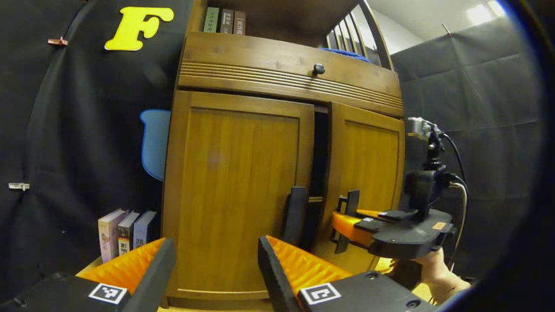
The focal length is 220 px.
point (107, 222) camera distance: 39 centimeters
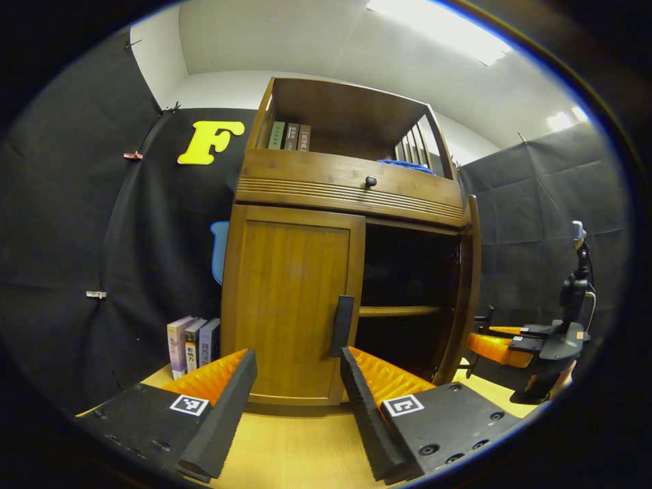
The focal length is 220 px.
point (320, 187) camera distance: 45 centimeters
